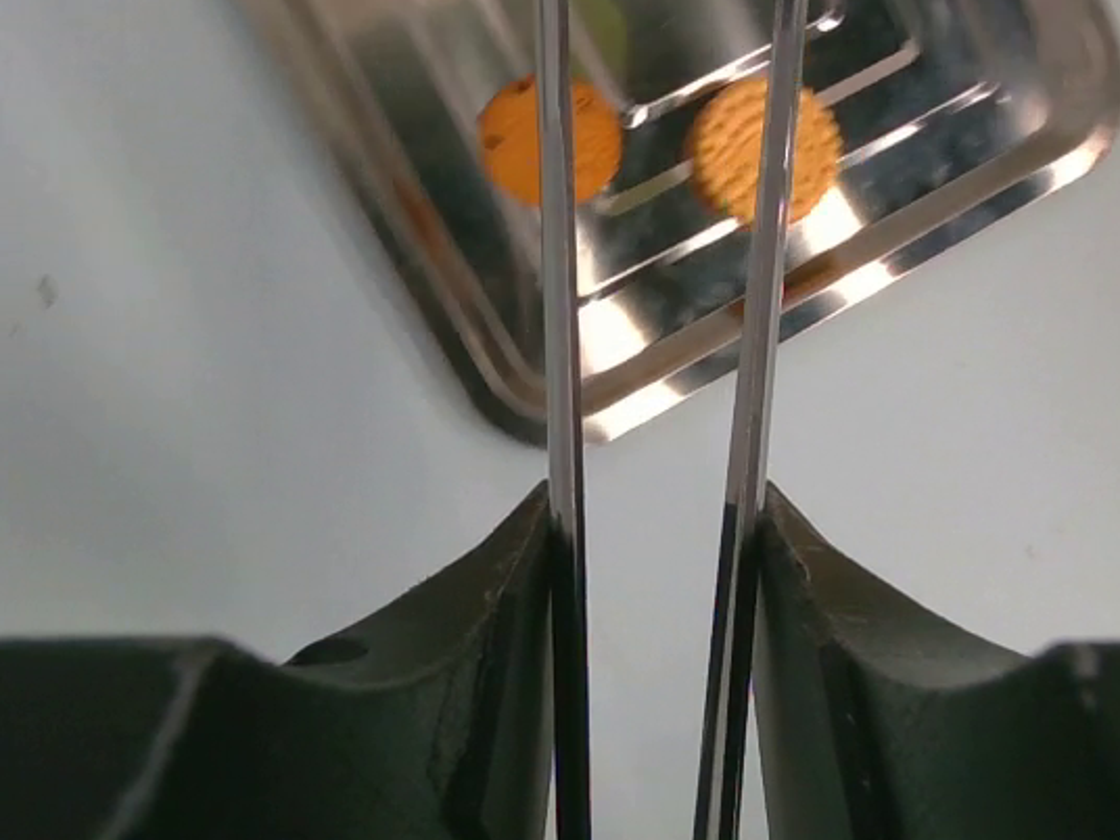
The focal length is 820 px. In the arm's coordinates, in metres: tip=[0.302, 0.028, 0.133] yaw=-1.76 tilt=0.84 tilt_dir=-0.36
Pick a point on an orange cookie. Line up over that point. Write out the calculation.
Orange cookie: pixel (508, 128)
Where the gripper would land: (598, 440)
Error right in the picture ≈ -0.027 m
Error up in the picture ≈ 0.097 m
Picture right, in the arm's axes = (cos(yaw), sin(yaw)) = (cos(-1.76), sin(-1.76)) = (-0.188, -0.982)
Picture up, in the arm's axes = (-sin(yaw), cos(yaw)) = (0.982, -0.188)
Move = error right * picture right + error up * picture up = -0.027 * (-0.188, -0.982) + 0.097 * (0.982, -0.188) = (0.100, 0.008) m
Goal = tip + move = (0.302, 0.028) + (0.100, 0.008) = (0.402, 0.036) m
Length of the move = sqrt(0.100^2 + 0.008^2) = 0.100 m
Lined up to begin with (within 0.02 m)? 0.100 >= 0.02, so no
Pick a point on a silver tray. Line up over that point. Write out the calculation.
Silver tray: pixel (964, 65)
Where the gripper would land: (598, 440)
Error right in the picture ≈ 0.131 m
Error up in the picture ≈ 0.129 m
Picture right, in the arm's axes = (cos(yaw), sin(yaw)) = (cos(-1.76), sin(-1.76)) = (-0.188, -0.982)
Picture up, in the arm's axes = (-sin(yaw), cos(yaw)) = (0.982, -0.188)
Move = error right * picture right + error up * picture up = 0.131 * (-0.188, -0.982) + 0.129 * (0.982, -0.188) = (0.102, -0.153) m
Goal = tip + move = (0.302, 0.028) + (0.102, -0.153) = (0.404, -0.125) m
Length of the move = sqrt(0.102^2 + (-0.153)^2) = 0.184 m
Lined up to begin with (within 0.02 m)? 0.184 >= 0.02, so no
